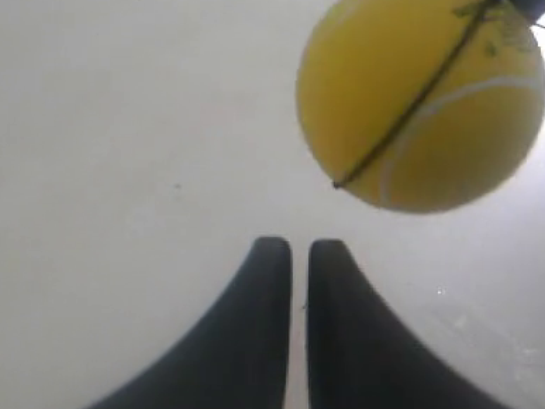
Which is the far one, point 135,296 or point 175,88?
point 175,88
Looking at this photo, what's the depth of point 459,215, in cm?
51.1 cm
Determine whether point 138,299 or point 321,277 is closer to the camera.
point 321,277
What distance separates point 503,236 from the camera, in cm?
50.1 cm
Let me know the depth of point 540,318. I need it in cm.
45.0 cm
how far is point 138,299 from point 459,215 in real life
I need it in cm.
24.1 cm
